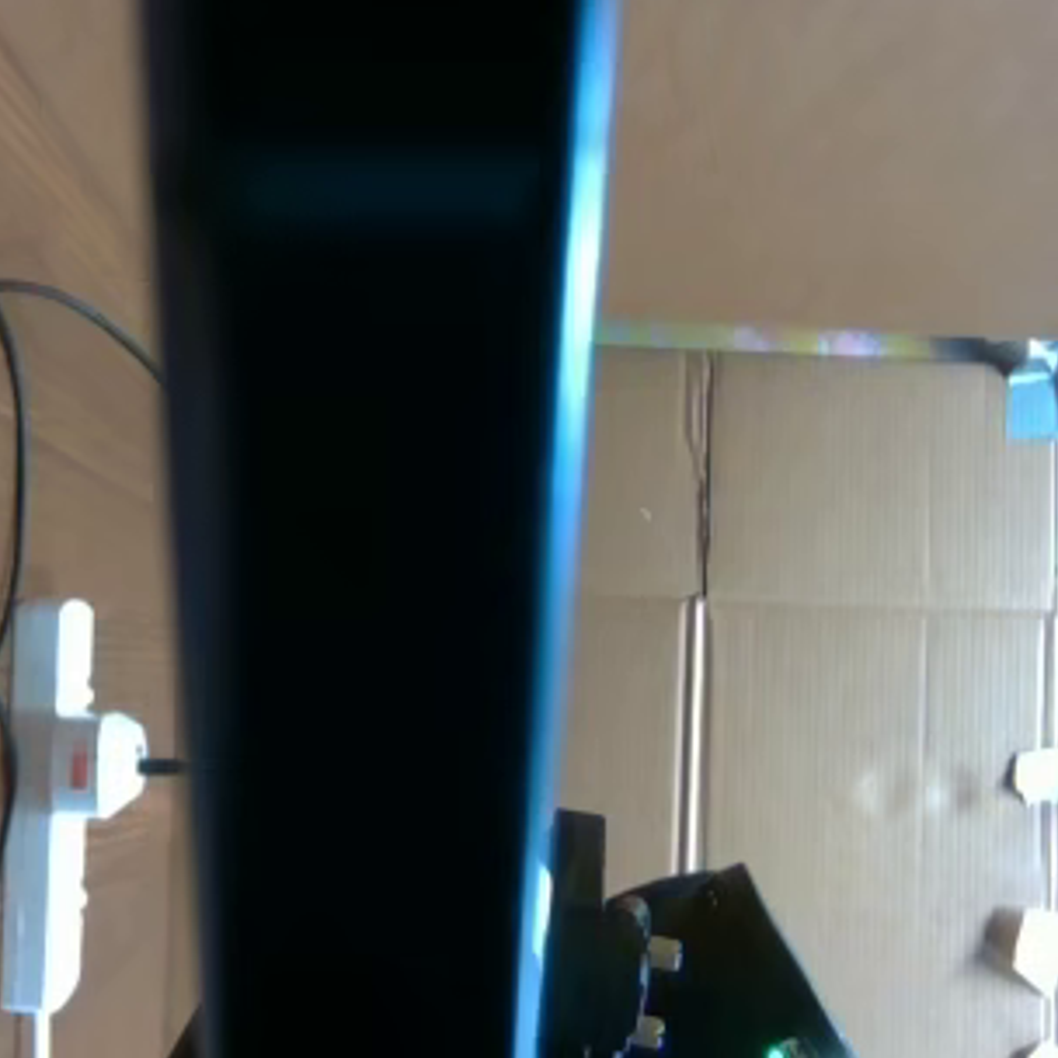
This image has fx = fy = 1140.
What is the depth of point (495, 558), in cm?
5.0
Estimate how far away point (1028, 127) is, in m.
0.565
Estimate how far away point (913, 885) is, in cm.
93.9
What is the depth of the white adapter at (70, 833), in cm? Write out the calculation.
Real span ≈ 20.5 cm
Endpoints: (60, 1005), (84, 602)
Span in the image = √((84 - 60)² + (1005 - 602)²) = 404 px
Depth = focal length · real span / span in the image = 1140 · 20.5 / 404 = 57.8 cm
